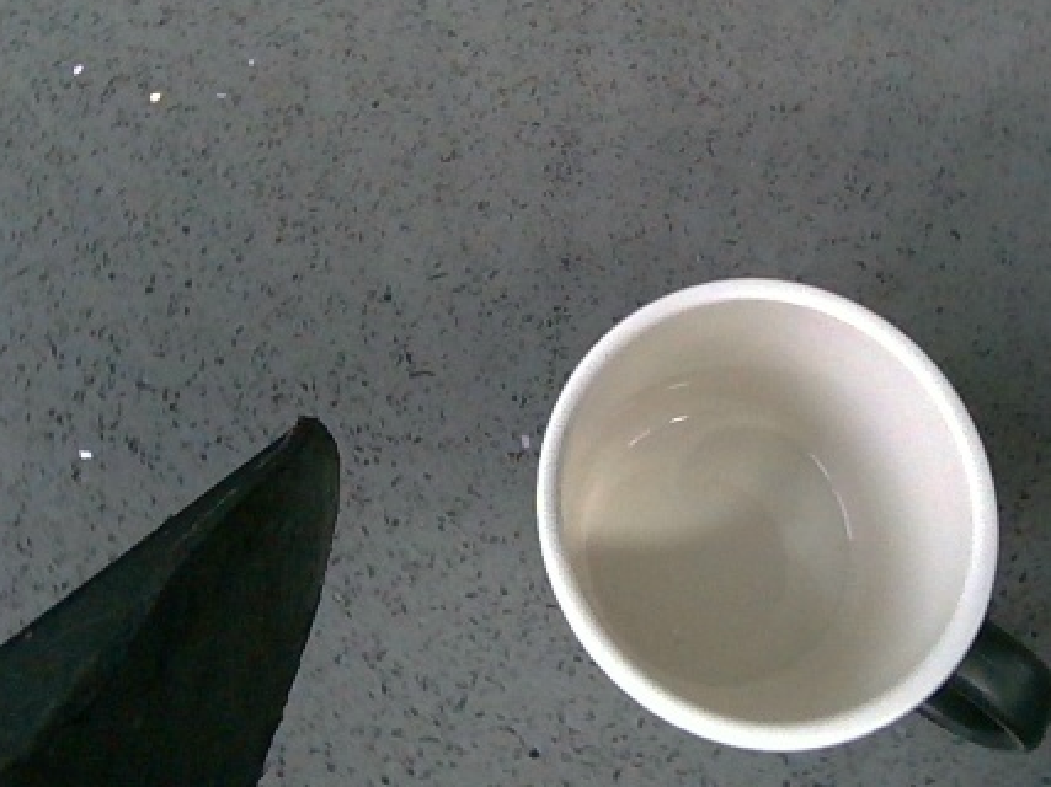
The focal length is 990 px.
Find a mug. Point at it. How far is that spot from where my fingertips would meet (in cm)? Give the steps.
Where the fingertips would meet: at (724, 458), depth ≈ 10.2 cm
Mug: at (769, 493), depth ≈ 27.4 cm
Forward = object depth − fingertip depth = 27.4 − 10.2 = 17.2 cm
Right of the fingertips ≈ 2.8 cm
Down from the fingertips ≈ 4.6 cm
Straight-line distance = √(forward² + right² + down²) = √(17.2² + 2.8² + 4.6²) = 18.0 cm
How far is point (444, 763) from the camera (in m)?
0.246
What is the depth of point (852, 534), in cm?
26.8
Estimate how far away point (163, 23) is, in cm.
33.4
